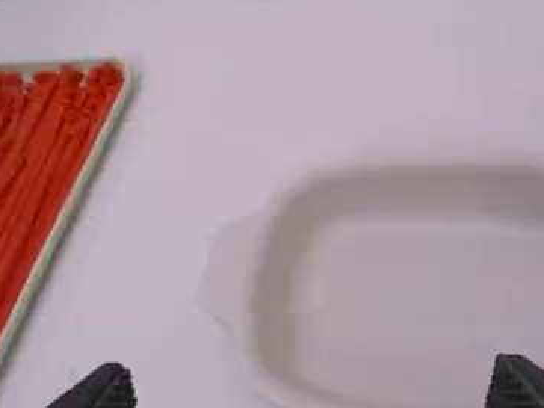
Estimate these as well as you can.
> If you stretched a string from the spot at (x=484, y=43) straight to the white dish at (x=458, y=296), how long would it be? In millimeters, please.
They're about 197 mm apart.
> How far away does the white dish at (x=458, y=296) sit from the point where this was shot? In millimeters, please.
Its depth is about 314 mm.
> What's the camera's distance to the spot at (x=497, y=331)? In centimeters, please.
Looks like 29.7 cm.
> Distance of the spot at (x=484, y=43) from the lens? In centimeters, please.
41.0 cm.
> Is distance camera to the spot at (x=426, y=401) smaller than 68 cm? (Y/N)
Y.
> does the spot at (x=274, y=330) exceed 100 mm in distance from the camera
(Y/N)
Y.
